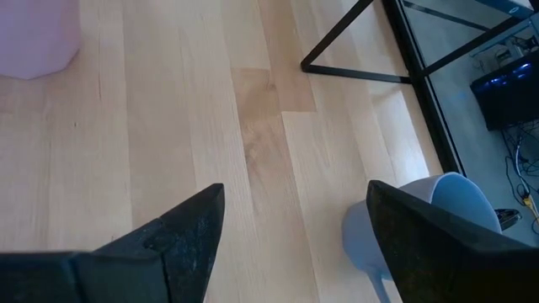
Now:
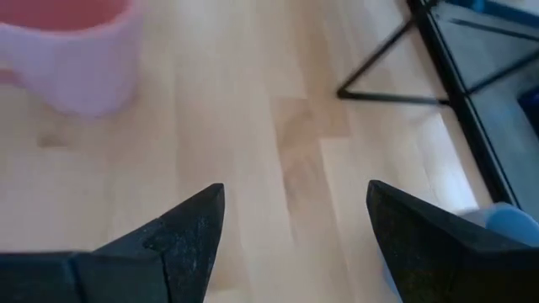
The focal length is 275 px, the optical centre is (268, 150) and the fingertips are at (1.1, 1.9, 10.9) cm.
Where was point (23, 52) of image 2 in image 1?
out of view
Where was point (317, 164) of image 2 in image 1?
[280, 137]
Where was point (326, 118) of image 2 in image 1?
[290, 91]
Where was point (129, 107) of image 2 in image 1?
[70, 69]
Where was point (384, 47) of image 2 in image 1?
[350, 20]
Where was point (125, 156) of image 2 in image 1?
[67, 122]
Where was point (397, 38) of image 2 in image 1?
[362, 10]
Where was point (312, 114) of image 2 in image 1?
[275, 87]
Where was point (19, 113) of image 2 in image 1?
out of view
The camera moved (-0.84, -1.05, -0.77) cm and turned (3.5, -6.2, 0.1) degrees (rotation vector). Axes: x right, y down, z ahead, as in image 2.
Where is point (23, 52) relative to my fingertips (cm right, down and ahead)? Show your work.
Same point in image 1: out of view, so can't triangulate
Depth ≈ 14.1 cm
Right of the camera ≈ -12.8 cm
Down from the camera ≈ -5.1 cm
Offset = (right, down, depth) − fingertips = (-12.8, -5.1, 14.1) − (1.1, 1.9, 10.9) = (-13.9, -7.0, 3.2) cm
Between the fingers? no
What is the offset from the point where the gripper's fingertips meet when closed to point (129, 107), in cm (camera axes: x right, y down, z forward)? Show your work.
Same point in image 1: (70, 69)
Lens distortion: small
Without the rotation = (70, 69) rotated by (-3.5, 6.2, -0.1) degrees = (114, 92)
Disparity in x = 114 − 129 = -15 px
Pixels from centre = 114 − 268 = -154 px
Depth = (focal length × move right − pixels from centre × move ahead) ÷ disparity = (275 × (-0.84) − (-154) × (-0.77)) ÷ (-15) = (-231 − 118.58) ÷ (-15) = -349.58 ÷ (-15) = 23.3 cm
Right of the camera = (x − centre x) × depth ÷ focal length = (129 − 268) × 23.3 ÷ 275 = -11.8 cm
Down from the camera = (y − centre y) × depth ÷ focal length = (107 − 150) × 23.3 ÷ 275 = -3.6 cm
Offset = (right, down, depth) − fingertips = (-11.8, -3.6, 23.3) − (1.1, 1.9, 10.9) = (-12.9, -5.5, 12.4) cm
Between the fingers? no
